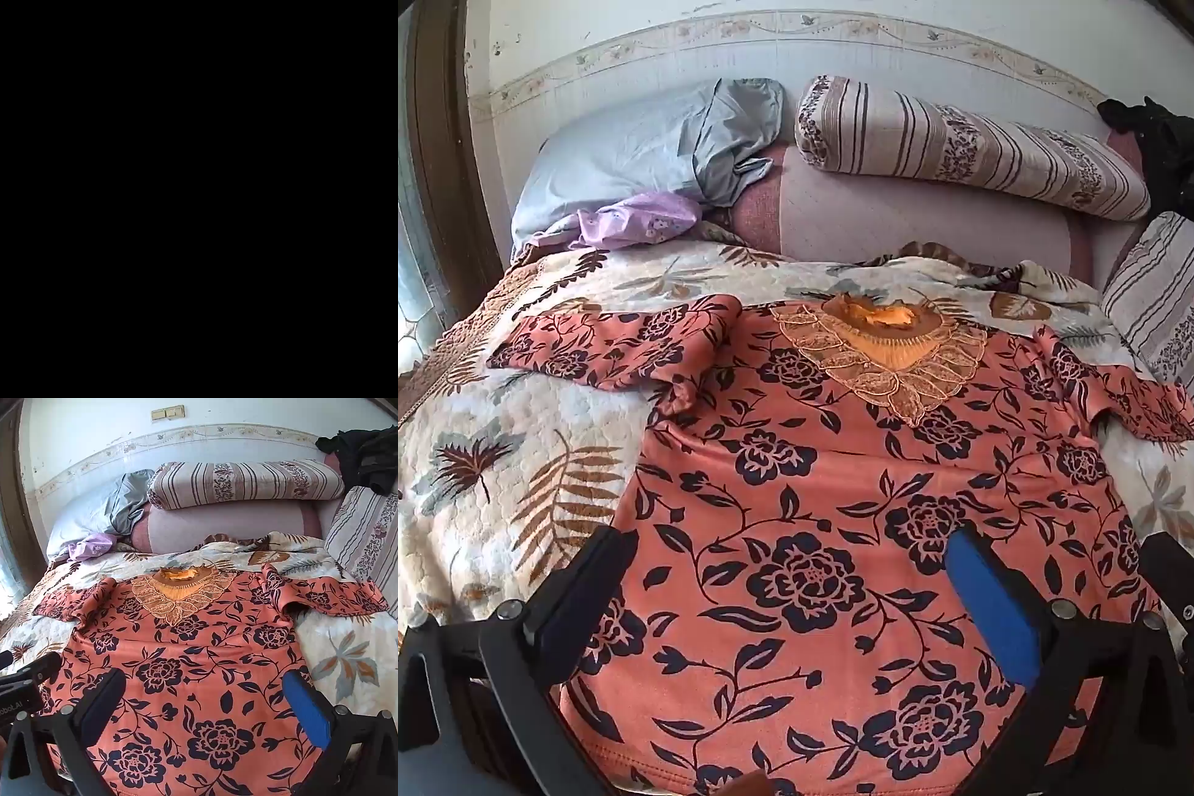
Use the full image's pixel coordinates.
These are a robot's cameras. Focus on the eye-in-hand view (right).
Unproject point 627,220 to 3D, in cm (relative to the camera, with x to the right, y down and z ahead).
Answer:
(-29.0, -31.6, 55.8)

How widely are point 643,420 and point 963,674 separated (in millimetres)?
345

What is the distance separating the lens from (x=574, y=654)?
61 millimetres

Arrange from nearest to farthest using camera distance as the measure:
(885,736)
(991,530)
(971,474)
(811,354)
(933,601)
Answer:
(885,736)
(933,601)
(991,530)
(971,474)
(811,354)

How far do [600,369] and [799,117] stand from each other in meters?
0.509

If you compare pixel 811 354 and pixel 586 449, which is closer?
pixel 586 449

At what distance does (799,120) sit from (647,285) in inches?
14.77

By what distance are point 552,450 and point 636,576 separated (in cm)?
16.6

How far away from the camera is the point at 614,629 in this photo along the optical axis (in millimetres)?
191

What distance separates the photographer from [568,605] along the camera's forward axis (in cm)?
6.4

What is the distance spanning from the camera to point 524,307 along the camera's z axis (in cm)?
51.8

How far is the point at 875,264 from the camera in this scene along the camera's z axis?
2.196ft

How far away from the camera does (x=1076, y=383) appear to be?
34.9 centimetres

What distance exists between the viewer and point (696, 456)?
12.15 inches

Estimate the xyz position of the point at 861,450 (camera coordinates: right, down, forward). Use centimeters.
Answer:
(5.7, 4.5, 32.3)

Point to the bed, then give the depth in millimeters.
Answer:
(478, 429), 315 millimeters

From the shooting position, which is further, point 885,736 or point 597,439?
point 597,439

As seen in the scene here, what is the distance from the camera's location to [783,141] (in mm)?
710
